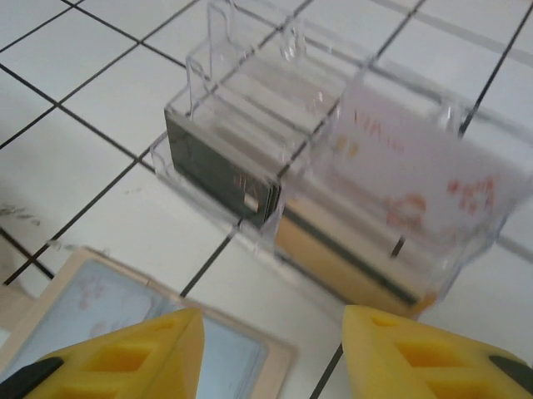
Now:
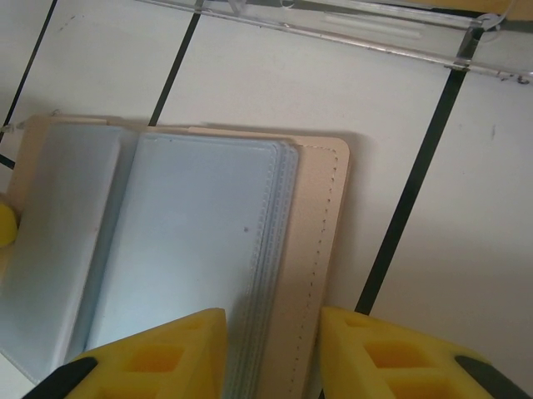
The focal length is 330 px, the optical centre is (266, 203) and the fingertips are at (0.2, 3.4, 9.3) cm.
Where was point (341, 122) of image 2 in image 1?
[293, 337]
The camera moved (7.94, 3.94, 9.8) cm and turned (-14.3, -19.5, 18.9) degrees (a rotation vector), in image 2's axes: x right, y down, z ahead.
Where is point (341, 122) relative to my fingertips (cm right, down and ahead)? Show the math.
In image 1: (293, 337)
Lens distortion: small
With the camera's turn undone = (293, 337) rotated by (14.3, 19.5, -18.9) degrees = (439, 223)
Parallax in y = 223 − 122 = 101 px
Pixels from centre = 223 − 203 = 20 px
Depth = (focal length × move down − pixels from centre × move ahead) / parallax = (330 × 3.94 − 20 × 9.8) / 101 = (1300.2 − 196) / 101 = 1104.2 / 101 = 10.9 cm
Right of the camera = (x − centre x) × depth / focal length = (341 − 266) × 10.9 / 330 = 2.5 cm
Down from the camera = (y − centre y) × depth / focal length = (122 − 203) × 10.9 / 330 = -2.7 cm
From the fingertips = (right, down, depth) − fingertips = (2.5, -2.7, 10.9) − (0.2, 3.4, 9.3) = (2.3, -6.1, 1.6) cm
If I closed now, would that point be between the fingertips? no
